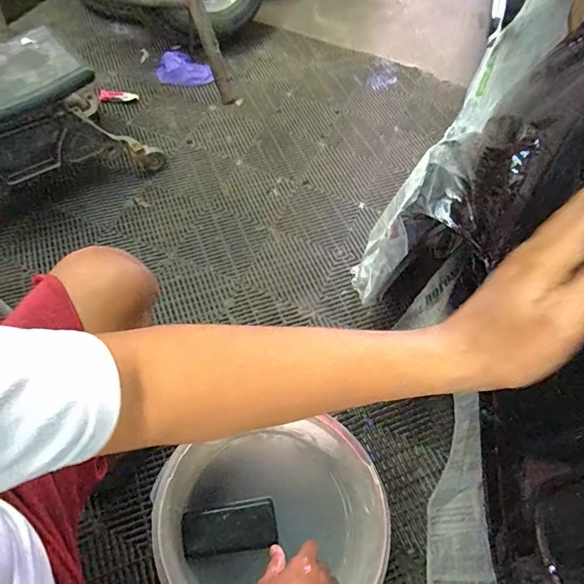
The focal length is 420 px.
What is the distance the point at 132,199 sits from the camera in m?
1.171

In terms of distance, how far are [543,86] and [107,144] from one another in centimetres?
102.3

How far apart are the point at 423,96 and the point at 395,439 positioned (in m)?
1.199

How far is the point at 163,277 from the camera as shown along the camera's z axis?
1.047 metres

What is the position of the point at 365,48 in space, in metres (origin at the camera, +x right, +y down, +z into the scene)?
(0.295, -0.993, 1.755)

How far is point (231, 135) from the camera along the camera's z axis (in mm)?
1372

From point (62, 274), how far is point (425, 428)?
787 mm

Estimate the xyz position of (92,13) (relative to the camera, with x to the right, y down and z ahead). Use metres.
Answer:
(-0.716, -0.996, 1.484)

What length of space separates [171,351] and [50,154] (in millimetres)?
939

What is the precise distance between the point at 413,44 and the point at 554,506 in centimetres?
194.4

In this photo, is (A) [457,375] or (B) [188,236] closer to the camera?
(A) [457,375]

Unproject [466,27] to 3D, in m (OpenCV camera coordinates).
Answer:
(0.766, -1.172, 1.937)

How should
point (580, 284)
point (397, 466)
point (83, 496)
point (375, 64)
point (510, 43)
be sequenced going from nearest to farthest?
1. point (580, 284)
2. point (83, 496)
3. point (510, 43)
4. point (397, 466)
5. point (375, 64)

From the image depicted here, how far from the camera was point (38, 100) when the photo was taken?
88.6 cm

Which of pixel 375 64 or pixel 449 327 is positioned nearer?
pixel 449 327

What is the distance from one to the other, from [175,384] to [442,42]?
2041 millimetres

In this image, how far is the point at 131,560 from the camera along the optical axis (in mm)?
730

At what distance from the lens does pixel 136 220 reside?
44.88 inches

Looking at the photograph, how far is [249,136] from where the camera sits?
137.4 cm

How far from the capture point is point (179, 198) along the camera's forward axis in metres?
1.192

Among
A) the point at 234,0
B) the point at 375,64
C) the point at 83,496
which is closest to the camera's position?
the point at 83,496

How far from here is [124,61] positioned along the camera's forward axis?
148.1 cm

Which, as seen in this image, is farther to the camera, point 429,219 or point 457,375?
point 429,219
